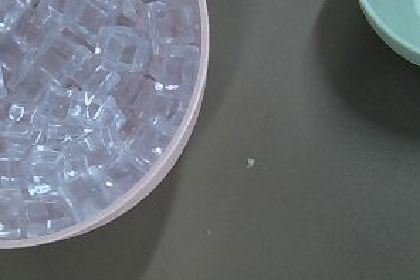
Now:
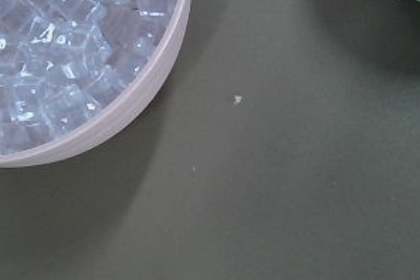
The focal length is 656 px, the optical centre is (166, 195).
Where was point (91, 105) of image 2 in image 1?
[109, 183]
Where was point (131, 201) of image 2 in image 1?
[147, 264]
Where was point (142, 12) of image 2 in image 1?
[157, 83]
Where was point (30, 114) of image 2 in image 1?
[47, 187]
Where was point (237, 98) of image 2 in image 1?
[250, 162]
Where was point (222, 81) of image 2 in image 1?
[234, 144]
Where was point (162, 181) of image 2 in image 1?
[177, 244]
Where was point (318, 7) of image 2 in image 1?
[329, 70]
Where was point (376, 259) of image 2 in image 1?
out of view
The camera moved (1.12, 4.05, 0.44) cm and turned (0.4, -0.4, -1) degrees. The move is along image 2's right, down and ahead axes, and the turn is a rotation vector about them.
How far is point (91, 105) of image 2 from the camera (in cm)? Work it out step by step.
Match in image 1: (109, 183)
Lens distortion: small
Without the rotation = (109, 183) rotated by (-0.4, 0.4, 1) degrees = (114, 187)
Parallax in y = 187 - 105 = 82 px
Pixels from centre = 187 - 195 = -8 px
Depth = (focal length × move down - pixels from centre × move ahead) / parallax = (656 × 4.05 - (-8) × 0.44) / 82 = (2656.8 - (-3.52)) / 82 = 2660.32 / 82 = 32.4 cm
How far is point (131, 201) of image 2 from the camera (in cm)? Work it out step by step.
Match in image 1: (147, 264)
Lens distortion: small
Without the rotation = (147, 264) rotated by (-0.4, 0.4, 1) degrees = (150, 268)
Parallax in y = 268 - 201 = 67 px
Pixels from centre = 268 - 195 = 73 px
Depth = (focal length × move down - pixels from centre × move ahead) / parallax = (656 × 4.05 - 73 × 0.44) / 67 = (2656.8 - 32.12) / 67 = 2624.68 / 67 = 39.2 cm
